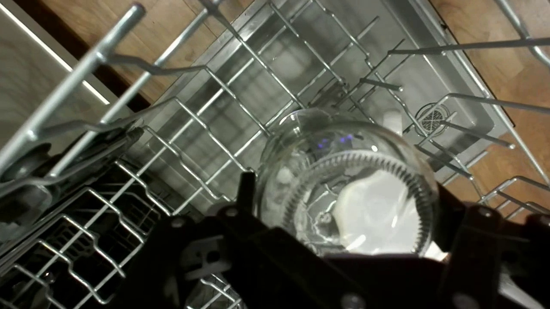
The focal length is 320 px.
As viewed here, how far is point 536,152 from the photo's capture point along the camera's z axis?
3.181 ft

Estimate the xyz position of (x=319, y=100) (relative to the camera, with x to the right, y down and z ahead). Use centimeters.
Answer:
(4.3, -5.7, 32.6)

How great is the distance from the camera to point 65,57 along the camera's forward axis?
69.0 cm

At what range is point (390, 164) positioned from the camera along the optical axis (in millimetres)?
144

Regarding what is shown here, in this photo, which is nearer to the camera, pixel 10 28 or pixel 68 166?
pixel 68 166

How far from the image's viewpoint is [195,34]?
83.3cm

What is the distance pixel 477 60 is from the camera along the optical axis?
871 mm

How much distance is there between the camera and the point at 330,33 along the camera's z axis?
64.4 centimetres

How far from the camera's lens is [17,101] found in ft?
1.614

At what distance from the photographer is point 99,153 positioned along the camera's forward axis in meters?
0.212

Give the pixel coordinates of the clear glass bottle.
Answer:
[344, 137]

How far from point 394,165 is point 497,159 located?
104.3 cm

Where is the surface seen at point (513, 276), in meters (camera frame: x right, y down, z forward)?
(0.088, 0.045, 0.117)

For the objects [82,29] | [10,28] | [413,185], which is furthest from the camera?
[82,29]

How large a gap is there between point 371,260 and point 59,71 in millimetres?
755

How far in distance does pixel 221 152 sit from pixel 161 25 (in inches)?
15.14

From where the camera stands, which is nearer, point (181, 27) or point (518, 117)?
point (181, 27)

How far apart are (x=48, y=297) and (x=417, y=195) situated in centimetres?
38.5
